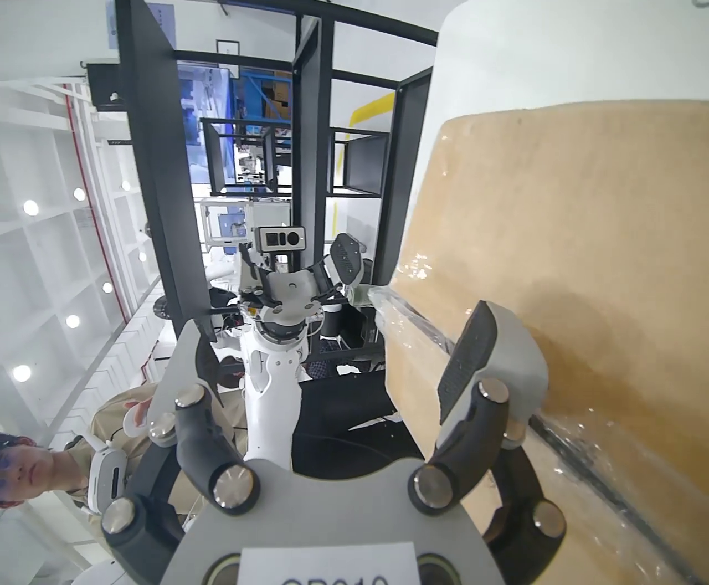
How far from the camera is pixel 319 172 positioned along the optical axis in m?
0.558

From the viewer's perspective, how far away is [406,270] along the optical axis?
19.7cm

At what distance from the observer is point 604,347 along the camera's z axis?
86 millimetres

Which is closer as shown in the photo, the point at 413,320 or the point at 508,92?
the point at 413,320

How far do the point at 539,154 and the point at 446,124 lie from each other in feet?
0.245

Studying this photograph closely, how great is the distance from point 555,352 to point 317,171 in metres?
0.553

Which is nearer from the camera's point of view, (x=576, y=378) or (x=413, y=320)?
(x=576, y=378)

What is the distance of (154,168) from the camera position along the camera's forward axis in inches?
18.36

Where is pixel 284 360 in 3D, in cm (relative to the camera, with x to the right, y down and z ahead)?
(-8.8, 9.7, 38.9)

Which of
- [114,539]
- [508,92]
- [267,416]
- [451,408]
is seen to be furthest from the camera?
[267,416]

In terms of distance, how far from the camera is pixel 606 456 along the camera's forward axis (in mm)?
85

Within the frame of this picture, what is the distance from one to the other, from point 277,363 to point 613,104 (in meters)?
0.399

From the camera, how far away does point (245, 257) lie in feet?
0.816

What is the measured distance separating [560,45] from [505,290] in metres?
0.293

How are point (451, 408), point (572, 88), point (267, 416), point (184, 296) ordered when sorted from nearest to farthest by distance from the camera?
point (451, 408) → point (572, 88) → point (267, 416) → point (184, 296)

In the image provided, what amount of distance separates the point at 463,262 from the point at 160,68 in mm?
723

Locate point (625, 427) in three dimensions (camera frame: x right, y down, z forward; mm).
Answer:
(90, 43, 80)

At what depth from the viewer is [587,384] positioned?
91 millimetres

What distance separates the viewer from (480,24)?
309 millimetres

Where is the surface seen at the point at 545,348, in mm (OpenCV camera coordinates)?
(80, 22, 105)

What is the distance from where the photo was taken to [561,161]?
0.100 metres

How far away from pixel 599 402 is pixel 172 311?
653mm

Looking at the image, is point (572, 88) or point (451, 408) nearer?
point (451, 408)
